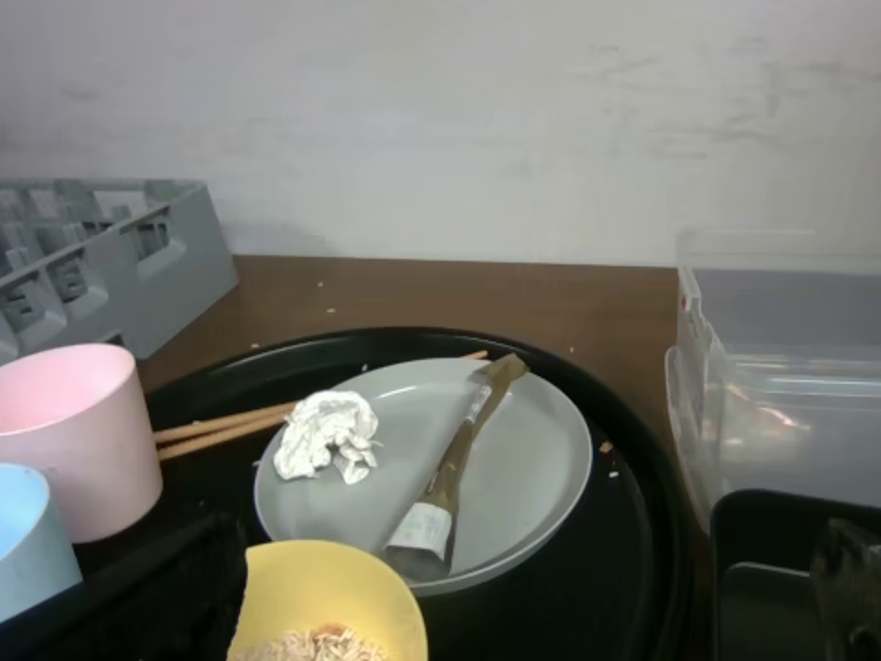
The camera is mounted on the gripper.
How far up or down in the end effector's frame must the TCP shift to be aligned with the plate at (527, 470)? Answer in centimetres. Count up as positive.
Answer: -14.9
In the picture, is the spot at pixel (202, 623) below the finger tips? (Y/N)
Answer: Y
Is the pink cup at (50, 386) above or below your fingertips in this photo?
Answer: above
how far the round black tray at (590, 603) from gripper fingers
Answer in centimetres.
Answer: 20.3
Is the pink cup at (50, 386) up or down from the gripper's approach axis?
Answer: down
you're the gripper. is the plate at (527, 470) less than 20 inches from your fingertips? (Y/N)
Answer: Y
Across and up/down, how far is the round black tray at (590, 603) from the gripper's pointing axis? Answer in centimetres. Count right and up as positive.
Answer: 2.9, -15.8
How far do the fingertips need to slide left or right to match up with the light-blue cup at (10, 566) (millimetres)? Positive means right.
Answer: -178
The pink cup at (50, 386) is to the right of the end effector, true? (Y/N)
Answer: N
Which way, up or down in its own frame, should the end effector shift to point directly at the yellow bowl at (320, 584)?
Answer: down
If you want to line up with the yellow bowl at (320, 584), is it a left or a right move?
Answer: left
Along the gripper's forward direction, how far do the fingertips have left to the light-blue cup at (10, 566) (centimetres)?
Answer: 7.8
